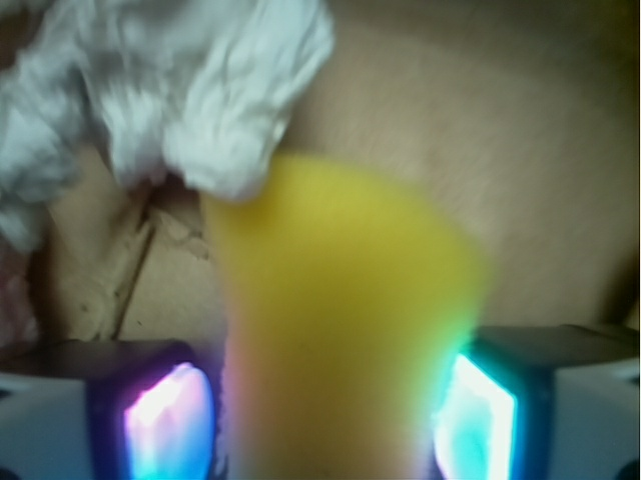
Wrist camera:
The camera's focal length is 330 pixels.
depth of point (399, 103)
Approx. 2.8 inches
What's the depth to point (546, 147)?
Approx. 2.8 inches
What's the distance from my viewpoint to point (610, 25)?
Approx. 2.6 inches
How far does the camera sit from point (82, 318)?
Approx. 2.5 inches
